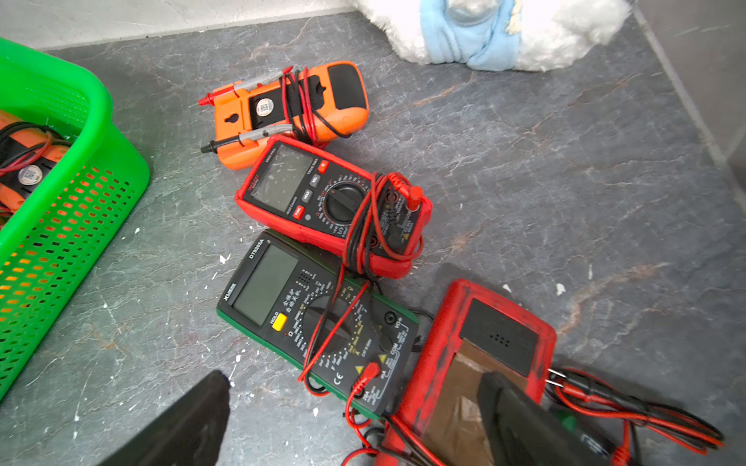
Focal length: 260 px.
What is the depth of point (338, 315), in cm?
21.4
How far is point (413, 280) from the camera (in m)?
0.253
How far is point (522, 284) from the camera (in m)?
0.244
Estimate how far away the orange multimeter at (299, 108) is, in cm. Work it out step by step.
Actual span ≈ 16.6 cm
Opposite edges: (215, 131), (365, 91)
Span in pixels = √((365 − 215)² + (131 − 91)²) = 155 px
Depth = focal length × actual span / span in pixels = 260 × 16.6 / 155 = 27.8 cm
